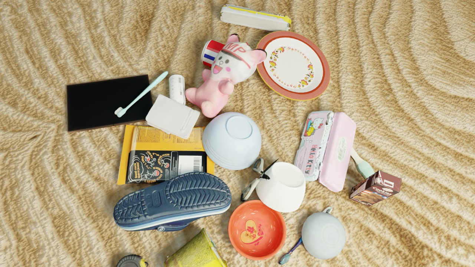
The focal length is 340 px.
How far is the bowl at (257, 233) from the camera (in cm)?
76.6
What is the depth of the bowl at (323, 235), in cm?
77.0
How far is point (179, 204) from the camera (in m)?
0.704
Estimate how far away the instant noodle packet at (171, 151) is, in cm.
82.3
